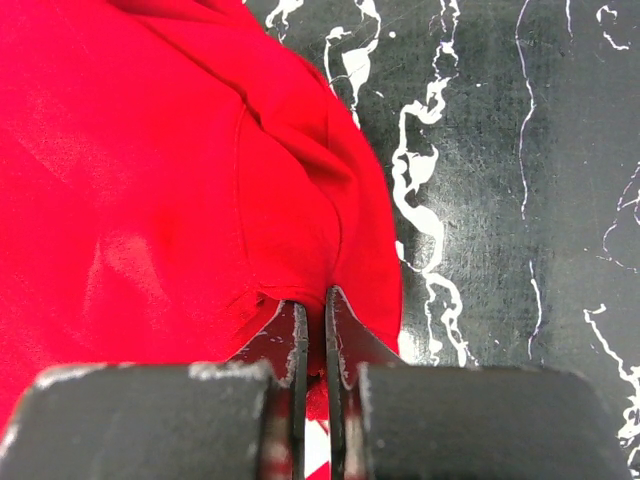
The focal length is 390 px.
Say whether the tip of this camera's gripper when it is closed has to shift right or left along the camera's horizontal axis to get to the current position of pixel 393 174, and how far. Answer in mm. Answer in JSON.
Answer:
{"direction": "right", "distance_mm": 38}

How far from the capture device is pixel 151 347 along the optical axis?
195mm

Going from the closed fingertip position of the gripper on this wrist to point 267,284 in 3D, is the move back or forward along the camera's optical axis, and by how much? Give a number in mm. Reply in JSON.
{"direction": "back", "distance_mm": 21}

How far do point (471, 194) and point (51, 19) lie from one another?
8.44 inches

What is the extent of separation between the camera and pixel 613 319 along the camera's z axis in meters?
0.202

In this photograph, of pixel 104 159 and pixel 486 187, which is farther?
pixel 486 187

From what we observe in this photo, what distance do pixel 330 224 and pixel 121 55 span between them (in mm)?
119

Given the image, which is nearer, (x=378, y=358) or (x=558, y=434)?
(x=558, y=434)

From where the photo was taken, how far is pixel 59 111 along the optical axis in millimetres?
181

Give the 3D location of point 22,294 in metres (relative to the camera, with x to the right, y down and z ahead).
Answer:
(-0.161, 0.027, 0.206)

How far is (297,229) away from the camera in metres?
0.147

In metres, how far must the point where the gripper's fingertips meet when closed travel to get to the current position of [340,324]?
0.046

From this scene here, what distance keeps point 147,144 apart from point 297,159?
68mm

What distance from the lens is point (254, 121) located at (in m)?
0.172

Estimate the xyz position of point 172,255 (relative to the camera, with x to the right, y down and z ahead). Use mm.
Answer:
(-67, 5, 172)

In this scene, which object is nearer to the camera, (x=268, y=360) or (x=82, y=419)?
(x=82, y=419)

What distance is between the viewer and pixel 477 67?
0.193m

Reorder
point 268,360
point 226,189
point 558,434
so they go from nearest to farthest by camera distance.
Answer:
point 558,434
point 268,360
point 226,189

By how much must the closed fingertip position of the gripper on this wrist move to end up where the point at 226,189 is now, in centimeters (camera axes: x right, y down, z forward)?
(-3.7, -4.1, 0.8)

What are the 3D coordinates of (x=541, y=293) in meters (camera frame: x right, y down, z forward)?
(0.115, 0.026, 0.205)

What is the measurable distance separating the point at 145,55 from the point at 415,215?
0.149 m

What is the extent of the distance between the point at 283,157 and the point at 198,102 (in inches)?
1.81

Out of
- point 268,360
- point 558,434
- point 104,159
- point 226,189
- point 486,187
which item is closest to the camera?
point 558,434

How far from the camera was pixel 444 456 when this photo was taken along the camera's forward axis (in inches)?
1.15

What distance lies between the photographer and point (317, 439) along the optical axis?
22.8 centimetres

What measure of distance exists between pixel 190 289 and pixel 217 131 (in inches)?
2.70

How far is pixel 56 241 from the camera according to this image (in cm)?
20.0
